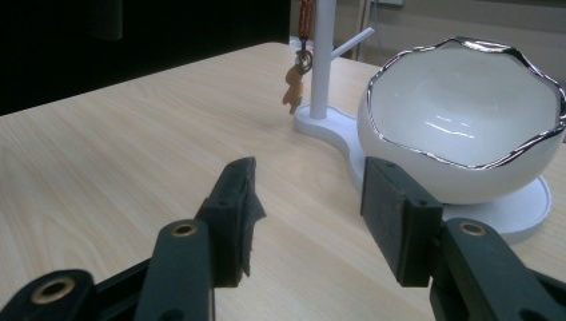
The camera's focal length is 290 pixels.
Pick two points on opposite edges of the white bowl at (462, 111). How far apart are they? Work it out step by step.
True size ≈ 13.1 cm
Edge pixels: (385, 67), (544, 167)
Size in pixels = sqrt((544 - 385)^2 + (167 - 67)^2) = 188 px
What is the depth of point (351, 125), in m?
0.328
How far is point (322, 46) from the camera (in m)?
0.297
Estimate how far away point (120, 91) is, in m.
0.432
